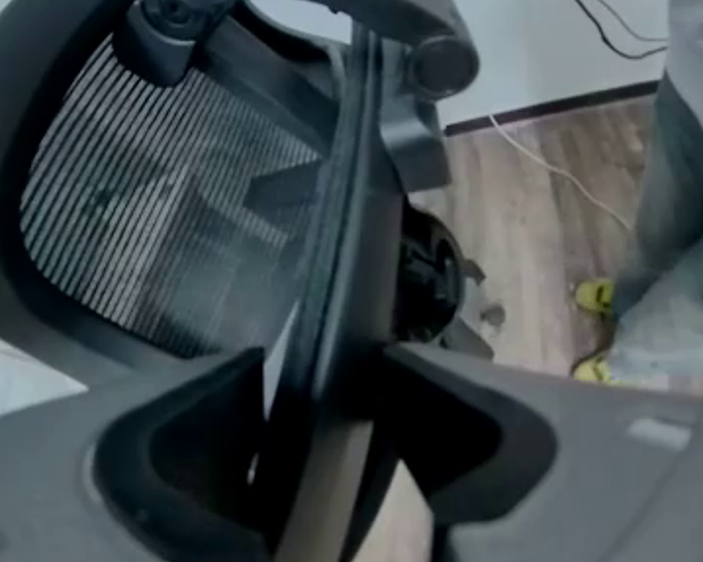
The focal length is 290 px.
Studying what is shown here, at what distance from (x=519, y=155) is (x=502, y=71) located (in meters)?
0.323

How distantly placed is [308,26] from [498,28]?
0.642 m

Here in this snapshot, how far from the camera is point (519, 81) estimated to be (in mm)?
883

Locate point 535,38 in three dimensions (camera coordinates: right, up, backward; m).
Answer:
(0.659, 0.758, -0.709)

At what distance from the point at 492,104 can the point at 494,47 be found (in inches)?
10.12

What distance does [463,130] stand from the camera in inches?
44.24

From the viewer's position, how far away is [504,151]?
3.417 feet

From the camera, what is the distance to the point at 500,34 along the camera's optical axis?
2.343 feet

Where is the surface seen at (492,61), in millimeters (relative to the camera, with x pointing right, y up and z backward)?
(524, 724, -811)

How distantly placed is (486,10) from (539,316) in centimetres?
96.1

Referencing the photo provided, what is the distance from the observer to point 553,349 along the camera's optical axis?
32.89 inches

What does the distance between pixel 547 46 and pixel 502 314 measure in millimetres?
917

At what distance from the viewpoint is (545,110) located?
966 mm

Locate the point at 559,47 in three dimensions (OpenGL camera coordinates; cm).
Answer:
(76.3, 74.2, -72.6)

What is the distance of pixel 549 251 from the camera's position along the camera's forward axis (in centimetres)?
90.3

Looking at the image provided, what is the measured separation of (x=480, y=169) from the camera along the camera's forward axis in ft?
3.526

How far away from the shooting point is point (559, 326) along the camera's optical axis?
33.22 inches
